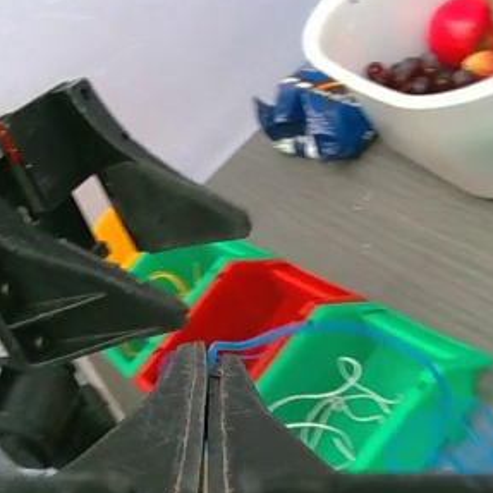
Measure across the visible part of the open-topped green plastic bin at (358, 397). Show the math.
Physical size: about 14.0 cm
Opposite edges: (281, 351), (460, 433)
Size in pixels = sqrt((460 - 281)^2 + (433 - 351)^2) = 197 px
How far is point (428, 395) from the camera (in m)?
0.432
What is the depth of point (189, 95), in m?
0.879
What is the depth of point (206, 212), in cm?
34.8
